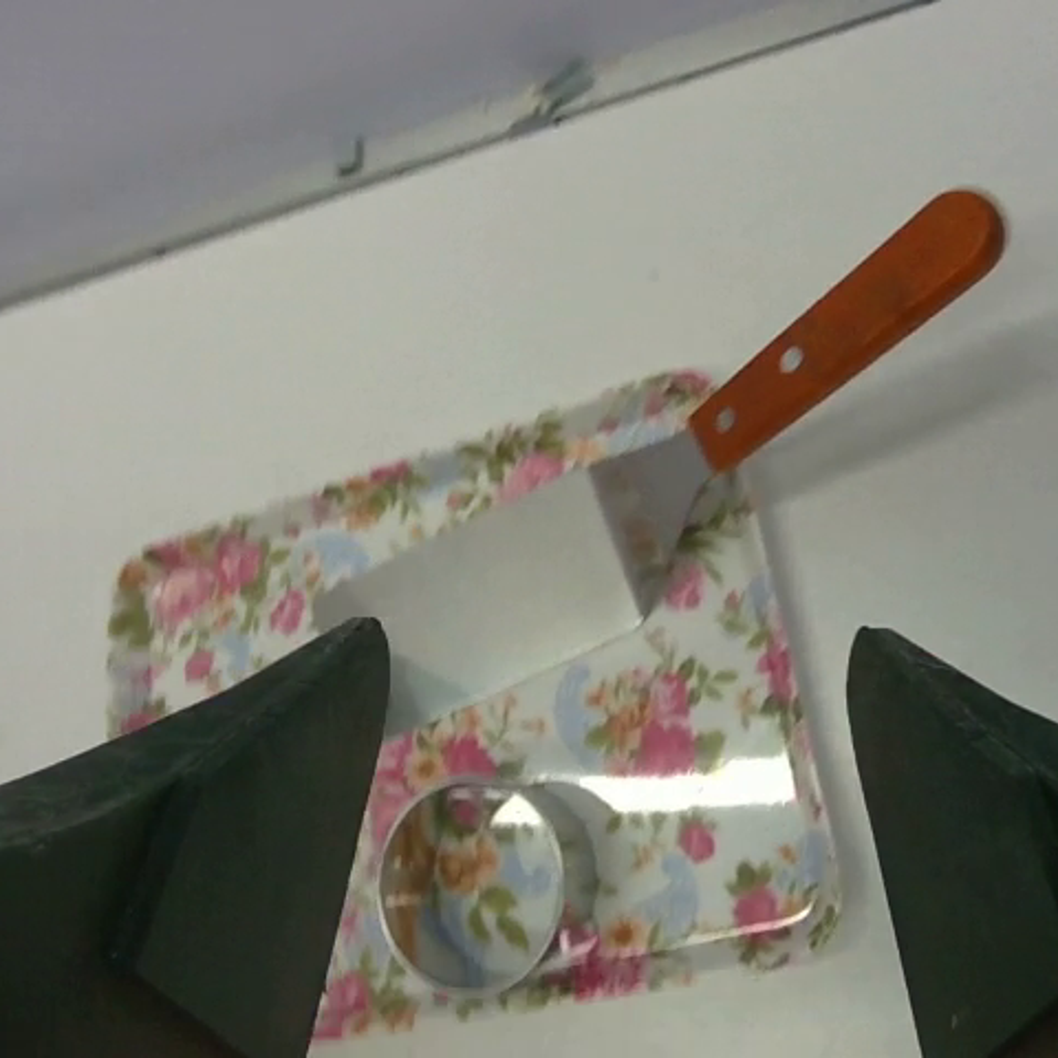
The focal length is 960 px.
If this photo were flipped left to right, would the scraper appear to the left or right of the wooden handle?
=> Right.
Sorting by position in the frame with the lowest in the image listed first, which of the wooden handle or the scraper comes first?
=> The scraper.
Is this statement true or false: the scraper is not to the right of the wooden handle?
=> True.
